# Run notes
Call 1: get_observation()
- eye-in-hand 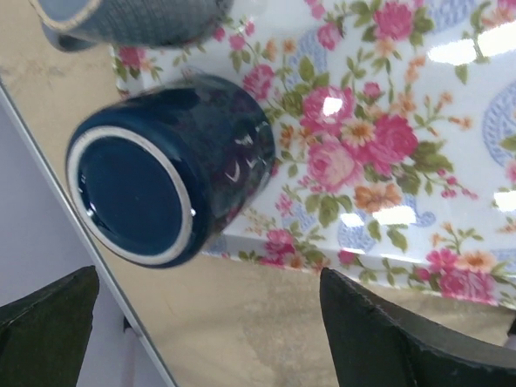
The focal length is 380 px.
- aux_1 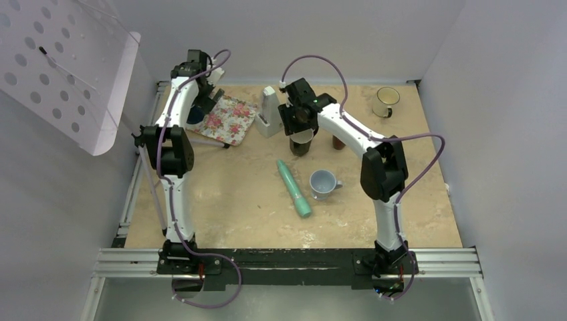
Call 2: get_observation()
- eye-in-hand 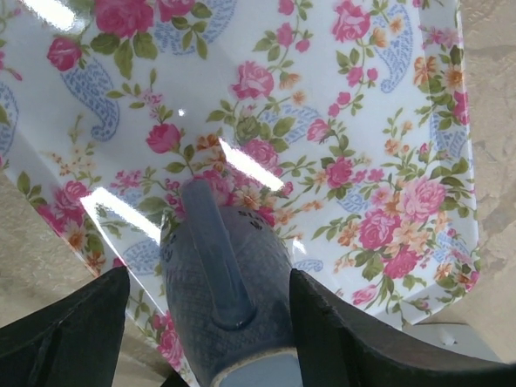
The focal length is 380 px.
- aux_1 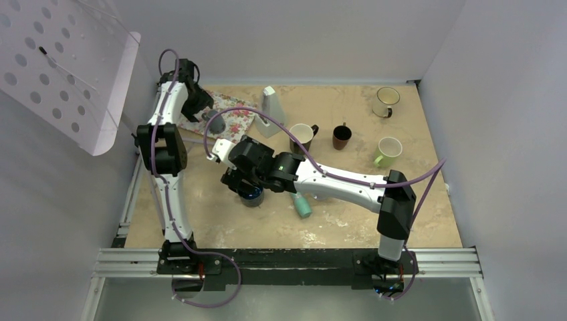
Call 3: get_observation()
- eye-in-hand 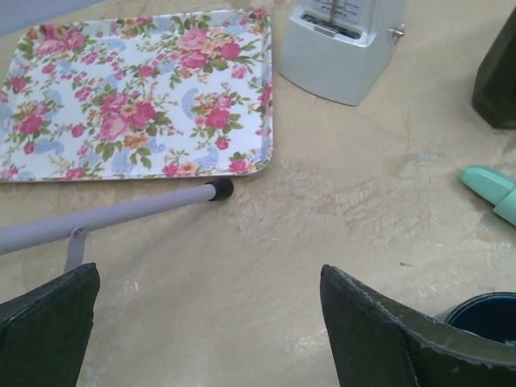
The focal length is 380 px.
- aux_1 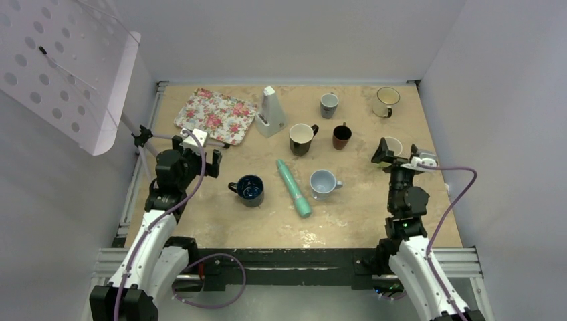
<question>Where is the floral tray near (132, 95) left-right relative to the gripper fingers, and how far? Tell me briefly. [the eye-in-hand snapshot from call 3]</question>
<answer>9.4 centimeters to the left or so.</answer>
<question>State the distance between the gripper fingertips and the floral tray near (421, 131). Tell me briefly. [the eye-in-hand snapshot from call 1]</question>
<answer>I estimate 13.2 centimeters.</answer>
